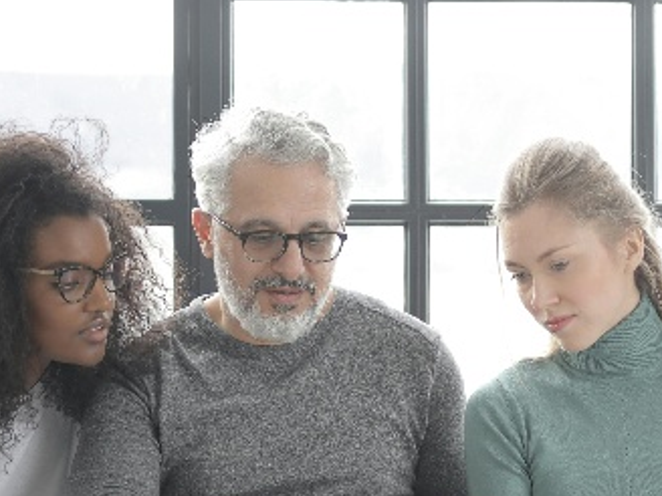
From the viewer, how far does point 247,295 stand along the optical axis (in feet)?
7.50

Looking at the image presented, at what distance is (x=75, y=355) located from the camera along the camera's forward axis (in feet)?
7.40

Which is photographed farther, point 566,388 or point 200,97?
point 200,97

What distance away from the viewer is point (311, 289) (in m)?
2.28

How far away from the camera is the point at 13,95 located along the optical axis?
2913 mm

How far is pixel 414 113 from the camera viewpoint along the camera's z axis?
292 centimetres

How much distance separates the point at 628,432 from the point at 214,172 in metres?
0.65

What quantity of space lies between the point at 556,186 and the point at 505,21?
76 centimetres

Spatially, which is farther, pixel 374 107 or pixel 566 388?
pixel 374 107

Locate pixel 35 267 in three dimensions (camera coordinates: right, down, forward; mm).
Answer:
(-390, 25, 2244)

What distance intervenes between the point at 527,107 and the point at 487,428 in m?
0.85

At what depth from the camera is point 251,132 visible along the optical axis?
7.55ft

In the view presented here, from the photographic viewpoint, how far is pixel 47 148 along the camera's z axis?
231cm

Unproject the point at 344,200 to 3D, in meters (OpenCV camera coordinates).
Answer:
(0.02, -0.06, 2.32)

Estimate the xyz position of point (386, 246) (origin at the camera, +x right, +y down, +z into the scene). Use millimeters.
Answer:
(95, -2, 2937)

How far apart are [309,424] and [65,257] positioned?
0.40 m

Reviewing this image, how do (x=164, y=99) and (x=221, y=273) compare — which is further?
(x=164, y=99)

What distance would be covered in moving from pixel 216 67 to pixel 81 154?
55cm

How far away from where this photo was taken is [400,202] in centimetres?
294

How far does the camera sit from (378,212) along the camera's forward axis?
2.91m

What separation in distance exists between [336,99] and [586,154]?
0.74 metres
